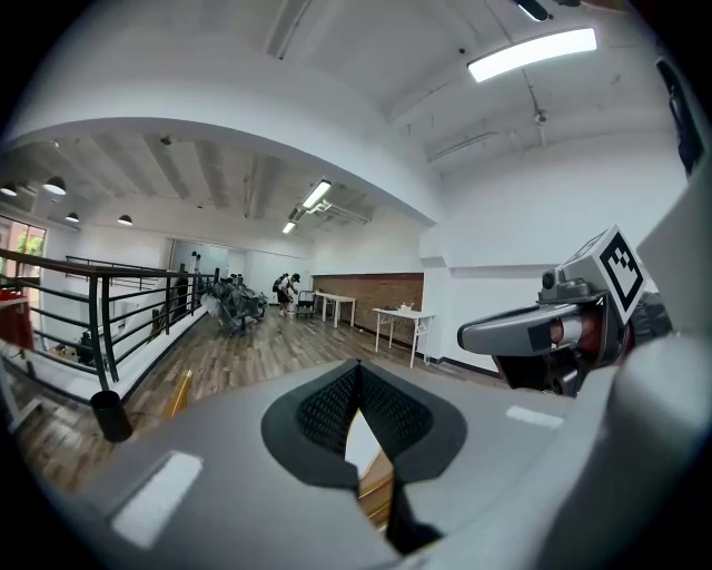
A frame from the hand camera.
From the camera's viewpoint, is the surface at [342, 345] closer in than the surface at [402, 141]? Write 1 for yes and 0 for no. 0
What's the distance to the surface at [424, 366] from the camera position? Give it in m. That's 2.15 metres.
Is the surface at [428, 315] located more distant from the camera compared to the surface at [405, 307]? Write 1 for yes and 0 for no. 0
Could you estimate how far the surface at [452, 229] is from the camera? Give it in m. It's roughly 2.27 metres from the lens.
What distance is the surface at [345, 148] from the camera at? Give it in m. Depth: 1.38 metres.
